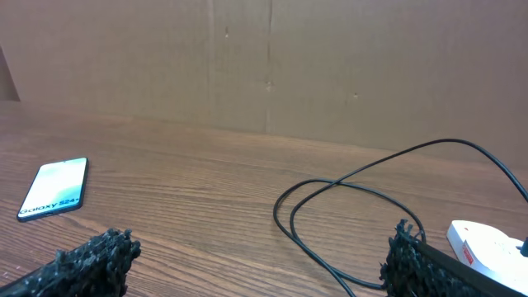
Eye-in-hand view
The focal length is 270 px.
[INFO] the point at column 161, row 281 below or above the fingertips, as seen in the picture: Below
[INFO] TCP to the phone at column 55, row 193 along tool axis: 26.8 cm
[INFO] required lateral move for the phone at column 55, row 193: Left
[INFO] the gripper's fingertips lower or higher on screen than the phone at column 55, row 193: Lower
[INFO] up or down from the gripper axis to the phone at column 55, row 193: Down
